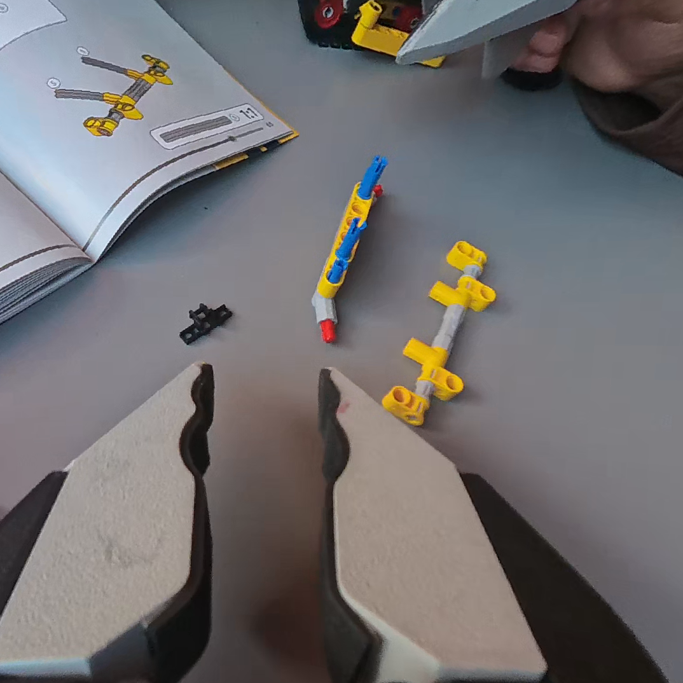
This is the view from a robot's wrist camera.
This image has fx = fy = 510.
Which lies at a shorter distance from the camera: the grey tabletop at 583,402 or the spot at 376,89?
I'd say the grey tabletop at 583,402.
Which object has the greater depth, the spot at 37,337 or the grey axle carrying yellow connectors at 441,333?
I'd go with the grey axle carrying yellow connectors at 441,333.
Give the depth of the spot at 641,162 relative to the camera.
The spot at 641,162 sits about 32.8 cm away.
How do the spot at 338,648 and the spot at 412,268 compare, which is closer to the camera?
The spot at 338,648 is closer.
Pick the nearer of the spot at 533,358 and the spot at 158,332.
The spot at 158,332 is nearer the lens.
